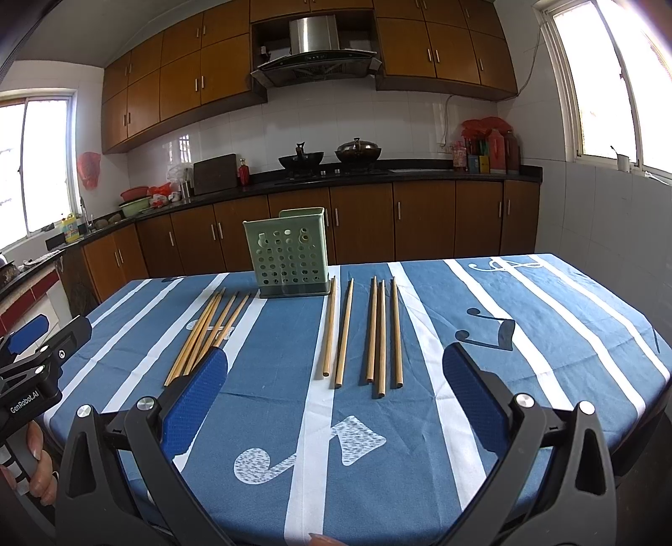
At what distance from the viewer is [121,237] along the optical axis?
140.3cm

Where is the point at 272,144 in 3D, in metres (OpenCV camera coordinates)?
(-0.520, -1.049, 1.896)

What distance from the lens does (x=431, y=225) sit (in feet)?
5.124

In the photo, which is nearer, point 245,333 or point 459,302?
point 245,333

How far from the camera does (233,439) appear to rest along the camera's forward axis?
197 mm

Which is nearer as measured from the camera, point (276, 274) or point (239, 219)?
point (276, 274)

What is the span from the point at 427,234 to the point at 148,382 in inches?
63.71

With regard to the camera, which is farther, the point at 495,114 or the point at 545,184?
the point at 495,114

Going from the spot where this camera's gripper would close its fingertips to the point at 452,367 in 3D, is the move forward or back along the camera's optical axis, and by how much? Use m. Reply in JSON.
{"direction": "back", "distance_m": 0.030}

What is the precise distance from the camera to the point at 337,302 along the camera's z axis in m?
0.433

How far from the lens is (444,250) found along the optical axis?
5.326 feet

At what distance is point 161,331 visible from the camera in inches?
14.57

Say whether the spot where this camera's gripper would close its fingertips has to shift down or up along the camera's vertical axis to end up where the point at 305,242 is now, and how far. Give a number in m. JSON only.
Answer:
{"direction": "up", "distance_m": 0.087}

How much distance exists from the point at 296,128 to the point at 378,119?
66.5 cm

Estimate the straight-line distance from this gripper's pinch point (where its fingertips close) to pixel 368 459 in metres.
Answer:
0.133

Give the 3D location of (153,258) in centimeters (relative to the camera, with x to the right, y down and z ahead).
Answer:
(-142.9, -11.8, 167.4)

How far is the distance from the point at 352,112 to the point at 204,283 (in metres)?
1.855

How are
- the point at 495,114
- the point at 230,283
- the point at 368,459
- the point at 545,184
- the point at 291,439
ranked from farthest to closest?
the point at 495,114 → the point at 545,184 → the point at 230,283 → the point at 291,439 → the point at 368,459

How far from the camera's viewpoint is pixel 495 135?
4.775 feet

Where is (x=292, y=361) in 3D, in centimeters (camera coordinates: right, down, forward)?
(-5.4, 10.9, 30.4)

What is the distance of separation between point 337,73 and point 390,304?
195.4 cm

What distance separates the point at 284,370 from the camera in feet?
0.950

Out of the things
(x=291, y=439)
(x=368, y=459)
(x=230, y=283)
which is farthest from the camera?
(x=230, y=283)

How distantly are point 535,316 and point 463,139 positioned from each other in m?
2.049

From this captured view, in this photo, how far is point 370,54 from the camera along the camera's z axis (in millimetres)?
1231

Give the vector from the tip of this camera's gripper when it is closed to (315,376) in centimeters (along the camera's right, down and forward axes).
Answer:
(-2.4, 8.0, 14.8)

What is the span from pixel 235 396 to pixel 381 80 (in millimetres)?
2020
